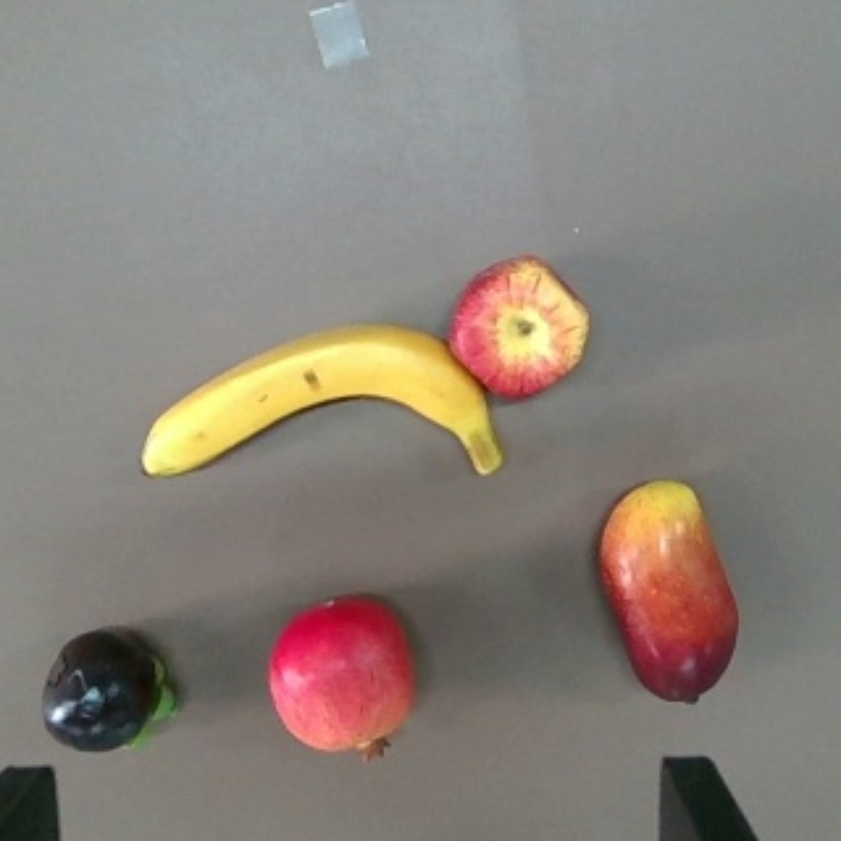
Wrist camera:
In which direction, rightward or leftward from the camera, would a sideways sweep of the apple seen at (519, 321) bring it into contact with the banana?
Answer:
leftward
Tracing a straight line with your finger from the apple toward the banana, do you move left or right?
Answer:
left
